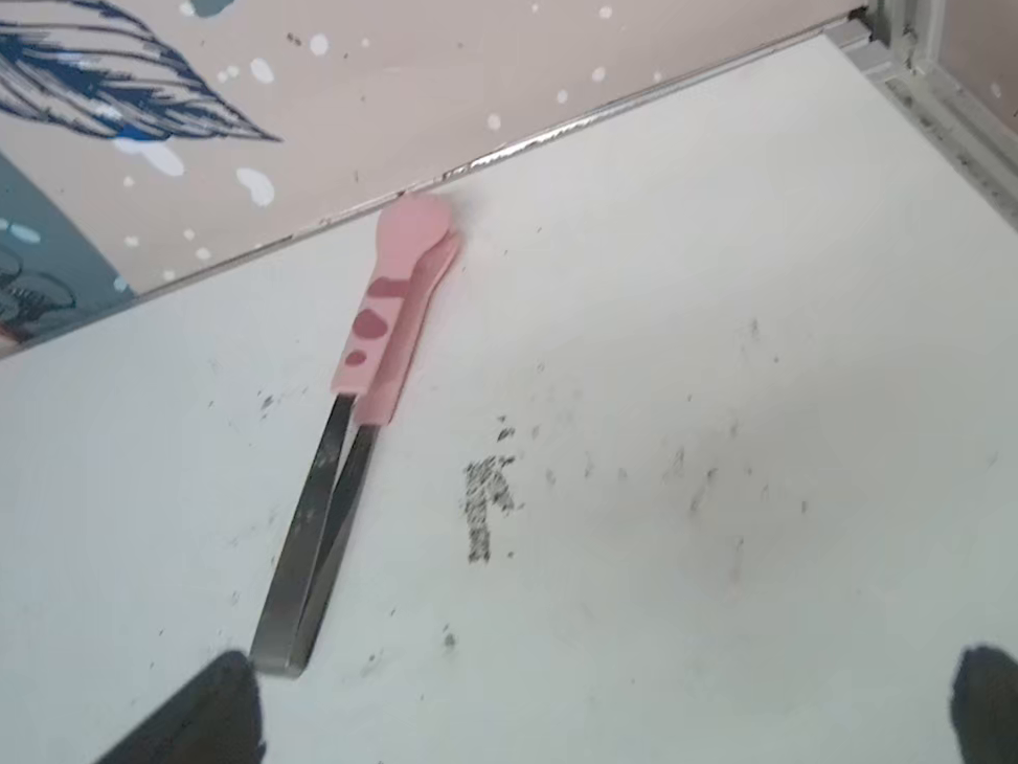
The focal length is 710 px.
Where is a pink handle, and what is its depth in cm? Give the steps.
Pixel: (411, 228)
Edge pixels: (331, 386), (428, 196)
Size in pixels = √((428 - 331)² + (386 - 196)²) = 213 px
True size ≈ 11.6 cm
Depth = focal length × true size / size in pixels = 710 × 11.6 / 213 = 38.7 cm
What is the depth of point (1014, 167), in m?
0.43
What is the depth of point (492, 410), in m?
0.35
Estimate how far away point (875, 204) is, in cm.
37.6
